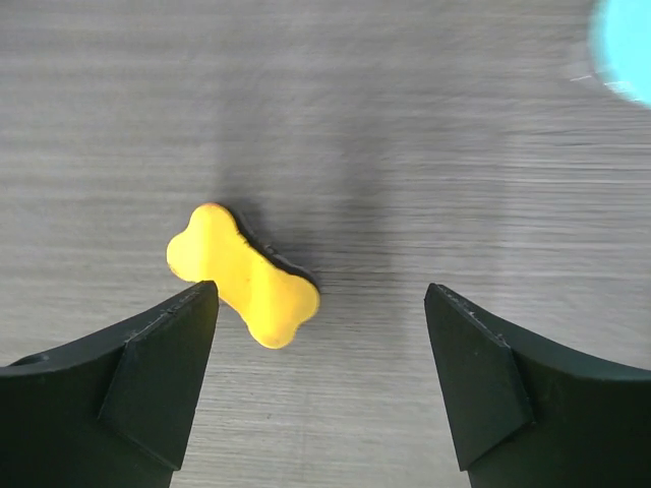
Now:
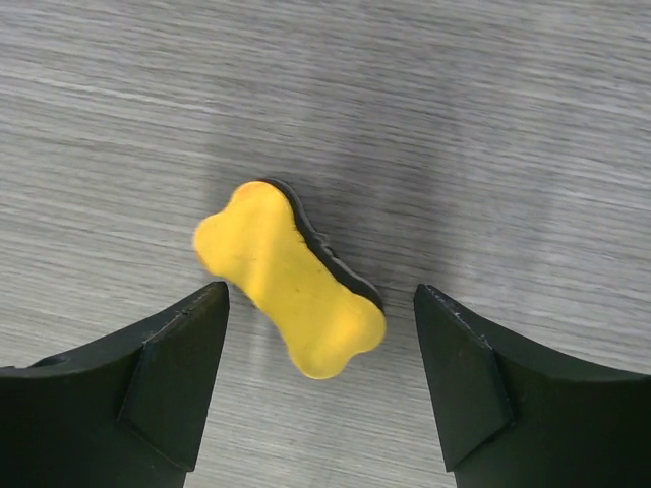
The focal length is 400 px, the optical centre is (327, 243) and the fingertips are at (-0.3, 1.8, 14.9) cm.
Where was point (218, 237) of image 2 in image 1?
[183, 249]
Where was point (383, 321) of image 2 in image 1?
[316, 293]
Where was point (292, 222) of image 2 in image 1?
[236, 229]
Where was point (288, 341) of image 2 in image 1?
[248, 321]
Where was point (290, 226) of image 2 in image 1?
[235, 232]
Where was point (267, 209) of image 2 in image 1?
[216, 223]
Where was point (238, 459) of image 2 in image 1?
[227, 439]
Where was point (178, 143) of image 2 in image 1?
[149, 190]
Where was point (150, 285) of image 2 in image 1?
[138, 302]
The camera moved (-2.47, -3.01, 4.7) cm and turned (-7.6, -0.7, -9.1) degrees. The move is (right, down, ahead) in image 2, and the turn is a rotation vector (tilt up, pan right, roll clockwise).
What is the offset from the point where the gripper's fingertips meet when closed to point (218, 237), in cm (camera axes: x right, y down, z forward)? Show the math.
Same point in image 1: (183, 249)
Lens distortion: small
Corrected for the turn = (183, 249) rotated by (7.6, 0.7, 9.1) degrees = (192, 173)
Parallax in y = 173 − 237 = -64 px
Pixels from centre = 173 − 243 = -70 px
Depth = (focal length × move down − pixels from centre × move ahead) ÷ parallax = (400 × (-3.01) − (-70) × 4.7) ÷ (-64) = (-1204 − (-329)) ÷ (-64) = -875 ÷ (-64) = 13.7 cm
Right of the camera = (x − centre x) × depth ÷ focal length = (218 − 327) × 13.7 ÷ 400 = -3.7 cm
Down from the camera = (y − centre y) × depth ÷ focal length = (237 − 243) × 13.7 ÷ 400 = -0.2 cm
From the fingertips = (right, down, depth) − fingertips = (-3.7, -0.2, 13.7) − (-0.3, 1.8, 14.9) = (-3.4, -2.0, -1.2) cm
If I closed now, would that point be between the fingertips? no
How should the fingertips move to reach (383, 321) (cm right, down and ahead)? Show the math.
Same point in image 1: (316, 293)
Lens distortion: small
Corrected for the turn = (316, 293) rotated by (7.6, 0.7, 9.1) degrees = (317, 238)
Parallax in y = 238 − 321 = -83 px
Pixels from centre = 238 − 243 = -5 px
Depth = (focal length × move down − pixels from centre × move ahead) ÷ parallax = (400 × (-3.01) − (-5) × 4.7) ÷ (-83) = (-1204 − (-23.5)) ÷ (-83) = -1180.5 ÷ (-83) = 14.2 cm
Right of the camera = (x − centre x) × depth ÷ focal length = (383 − 327) × 14.2 ÷ 400 = 2.0 cm
Down from the camera = (y − centre y) × depth ÷ focal length = (321 − 243) × 14.2 ÷ 400 = 2.8 cm
From the fingertips = (right, down, depth) − fingertips = (2.0, 2.8, 14.2) − (-0.3, 1.8, 14.9) = (2.3, 1.0, -0.7) cm
If I closed now, would that point be between the fingertips? maybe
